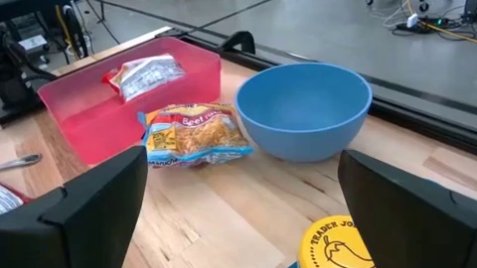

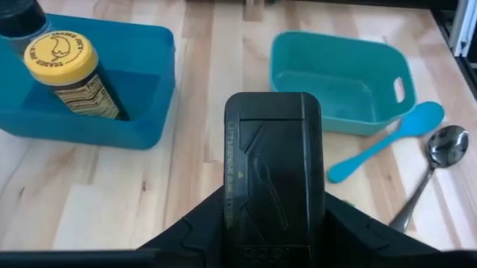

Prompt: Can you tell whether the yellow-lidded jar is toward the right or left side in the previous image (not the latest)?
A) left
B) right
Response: B

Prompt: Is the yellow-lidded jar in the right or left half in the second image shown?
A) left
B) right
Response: A

